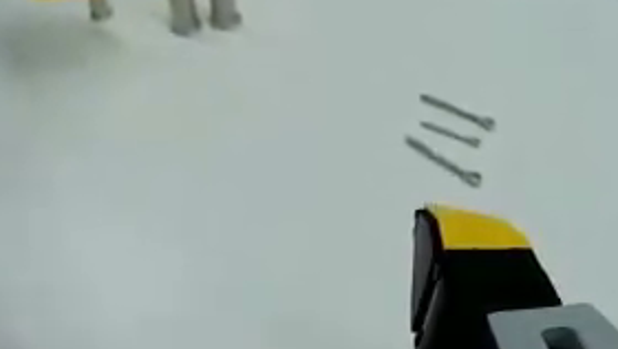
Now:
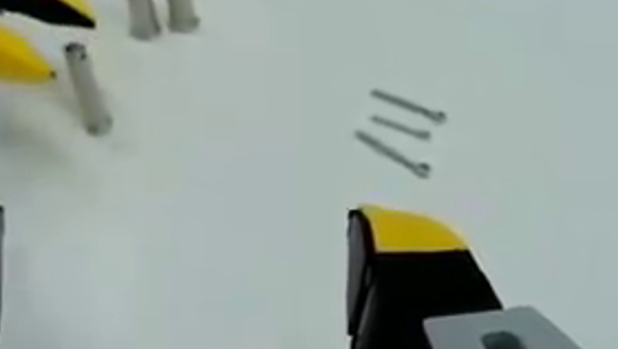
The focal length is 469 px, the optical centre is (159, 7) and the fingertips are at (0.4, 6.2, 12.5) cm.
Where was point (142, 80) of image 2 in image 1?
[183, 75]
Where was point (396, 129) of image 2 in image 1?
[446, 136]
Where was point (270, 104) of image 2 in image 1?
[317, 105]
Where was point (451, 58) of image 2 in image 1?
[495, 63]
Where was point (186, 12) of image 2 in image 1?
[228, 8]
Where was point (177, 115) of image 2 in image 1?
[222, 113]
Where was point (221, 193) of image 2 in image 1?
[270, 195]
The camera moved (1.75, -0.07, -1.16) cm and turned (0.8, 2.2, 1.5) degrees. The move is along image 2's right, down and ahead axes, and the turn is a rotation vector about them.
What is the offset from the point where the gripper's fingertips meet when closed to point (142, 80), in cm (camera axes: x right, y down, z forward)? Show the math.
In image 1: (183, 75)
Lens distortion: small
Without the rotation = (183, 75) rotated by (-0.8, -2.2, -1.5) degrees = (167, 81)
Parallax in x = 167 - 142 = 25 px
Pixels from centre = 167 - 159 = 8 px
Depth = (focal length · move right - pixels from centre · move ahead) / parallax = (469 · 1.75 - 8 · (-1.16)) / 25 = (820.75 - (-9.28)) / 25 = 830.03 / 25 = 33.2 cm
Right of the camera = (x - centre x) · depth / focal length = (142 - 159) · 33.2 / 469 = -1.2 cm
Down from the camera = (y - centre y) · depth / focal length = (80 - 7) · 33.2 / 469 = 5.2 cm
Offset = (right, down, depth) - fingertips = (-1.2, 5.2, 33.2) - (0.4, 6.2, 12.5) = (-1.6, -1.0, 20.7) cm
Between the fingers? no
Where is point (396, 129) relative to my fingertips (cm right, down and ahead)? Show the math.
In image 1: (446, 136)
Lens distortion: too large to triangulate
Depth ≈ 24.5 cm
Right of the camera ≈ 14.0 cm
Down from the camera ≈ 7.3 cm
Offset = (right, down, depth) - fingertips = (14.0, 7.3, 24.5) - (0.4, 6.2, 12.5) = (13.6, 1.1, 12.0) cm
Between the fingers? no
